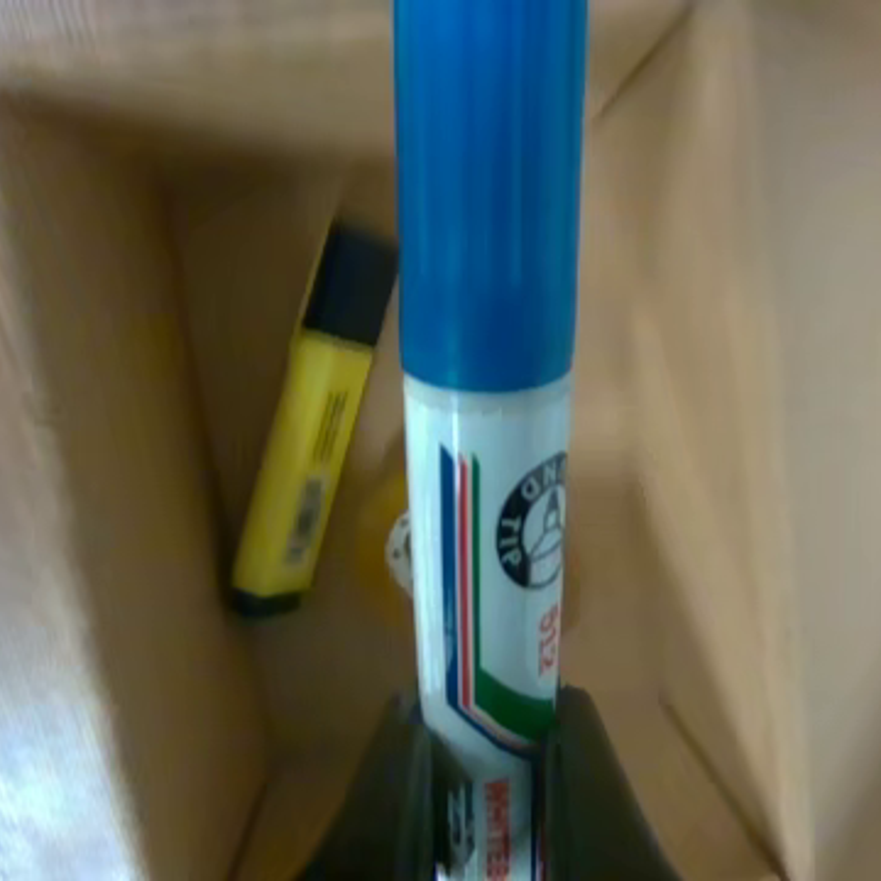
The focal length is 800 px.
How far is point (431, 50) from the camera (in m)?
0.063
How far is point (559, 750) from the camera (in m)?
0.075
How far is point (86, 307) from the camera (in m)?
0.185
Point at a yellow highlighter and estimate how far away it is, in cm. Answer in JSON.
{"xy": [336, 334], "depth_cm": 22.4}
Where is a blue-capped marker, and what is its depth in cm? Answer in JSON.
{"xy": [488, 52], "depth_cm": 6.2}
